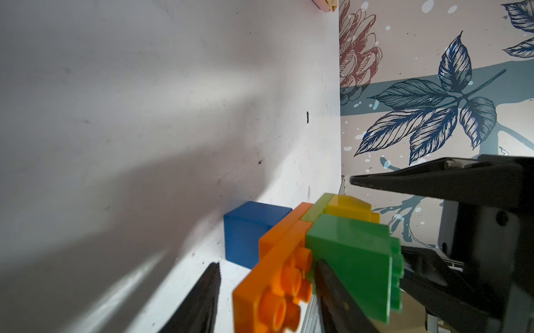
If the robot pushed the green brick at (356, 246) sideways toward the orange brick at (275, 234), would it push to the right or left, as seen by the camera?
left

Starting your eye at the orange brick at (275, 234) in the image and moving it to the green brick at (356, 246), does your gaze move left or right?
right

